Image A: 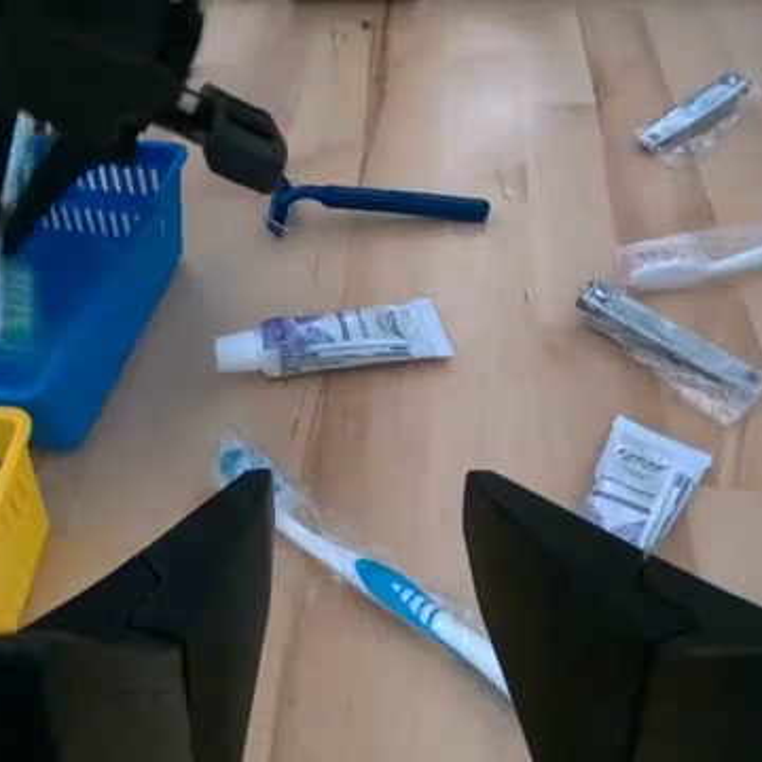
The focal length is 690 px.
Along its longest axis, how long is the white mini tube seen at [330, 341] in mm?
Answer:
about 101 millimeters
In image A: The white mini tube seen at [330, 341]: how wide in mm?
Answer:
about 24 millimeters
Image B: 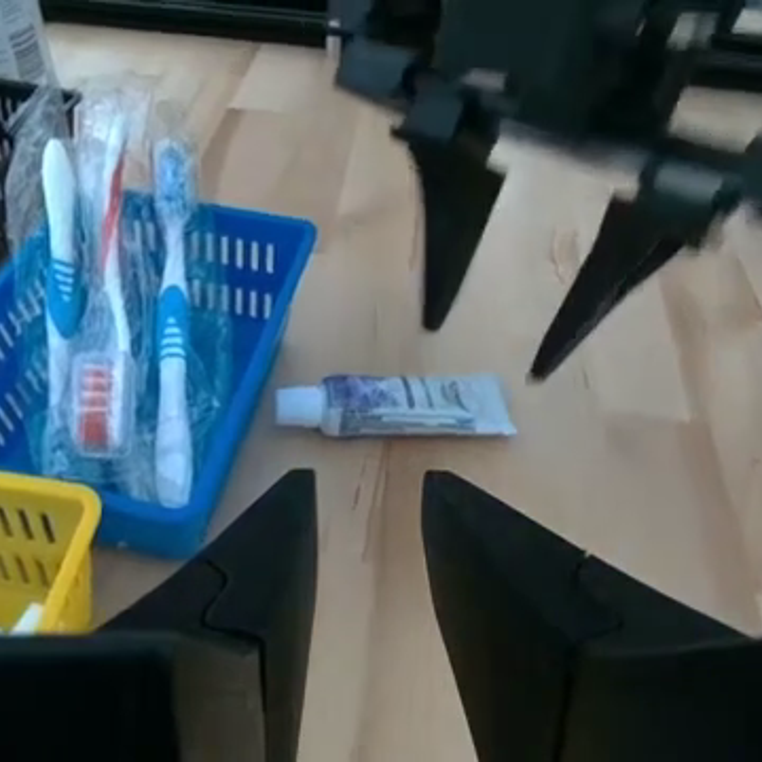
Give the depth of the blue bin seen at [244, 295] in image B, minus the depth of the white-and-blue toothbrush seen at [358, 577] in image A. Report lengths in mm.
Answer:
88 millimeters
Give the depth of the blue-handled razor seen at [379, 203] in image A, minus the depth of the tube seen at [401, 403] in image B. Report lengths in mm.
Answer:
77 millimeters
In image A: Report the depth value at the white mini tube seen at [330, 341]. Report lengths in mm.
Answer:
about 290 millimeters
